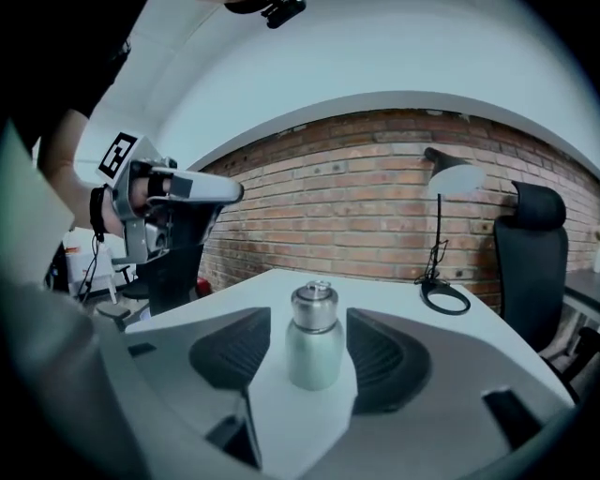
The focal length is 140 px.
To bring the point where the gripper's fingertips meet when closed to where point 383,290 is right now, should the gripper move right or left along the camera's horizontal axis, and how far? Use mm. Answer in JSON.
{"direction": "right", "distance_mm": 277}

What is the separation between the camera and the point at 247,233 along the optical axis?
790 mm

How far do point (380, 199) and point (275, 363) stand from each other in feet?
1.887

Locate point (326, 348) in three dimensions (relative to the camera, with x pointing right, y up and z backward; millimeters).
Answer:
(25, -118, -129)

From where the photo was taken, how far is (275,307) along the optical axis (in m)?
0.360

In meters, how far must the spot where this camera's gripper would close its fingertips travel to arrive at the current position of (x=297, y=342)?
0.066

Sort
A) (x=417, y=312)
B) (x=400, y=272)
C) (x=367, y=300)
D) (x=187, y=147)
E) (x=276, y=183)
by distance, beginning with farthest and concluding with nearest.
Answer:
(x=187, y=147), (x=276, y=183), (x=400, y=272), (x=367, y=300), (x=417, y=312)

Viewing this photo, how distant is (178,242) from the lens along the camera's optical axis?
6.59 inches

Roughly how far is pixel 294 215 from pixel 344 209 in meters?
0.226

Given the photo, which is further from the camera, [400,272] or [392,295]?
[400,272]

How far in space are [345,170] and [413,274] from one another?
1.601ft

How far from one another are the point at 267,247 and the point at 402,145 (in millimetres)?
767

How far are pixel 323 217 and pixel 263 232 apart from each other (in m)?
0.332

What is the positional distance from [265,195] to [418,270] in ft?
2.512

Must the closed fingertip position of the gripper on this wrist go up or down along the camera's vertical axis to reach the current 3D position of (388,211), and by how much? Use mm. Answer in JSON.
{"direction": "up", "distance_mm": 153}

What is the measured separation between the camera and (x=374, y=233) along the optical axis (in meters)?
0.506

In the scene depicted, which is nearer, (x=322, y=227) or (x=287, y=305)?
(x=287, y=305)

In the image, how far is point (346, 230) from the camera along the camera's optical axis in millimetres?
552

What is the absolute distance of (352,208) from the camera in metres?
0.535

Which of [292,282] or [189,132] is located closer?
[292,282]

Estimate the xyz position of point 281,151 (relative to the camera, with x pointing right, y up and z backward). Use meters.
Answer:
(-0.110, 0.442, -0.653)

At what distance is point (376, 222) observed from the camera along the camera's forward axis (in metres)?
0.501

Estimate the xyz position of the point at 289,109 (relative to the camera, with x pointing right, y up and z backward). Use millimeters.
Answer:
(-58, 531, -463)

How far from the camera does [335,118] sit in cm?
52.3

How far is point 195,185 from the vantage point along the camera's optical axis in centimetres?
12.3

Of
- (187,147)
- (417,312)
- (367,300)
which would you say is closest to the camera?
(417,312)

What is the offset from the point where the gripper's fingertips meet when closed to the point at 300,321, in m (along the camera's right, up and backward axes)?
(0.004, -0.033, -0.029)
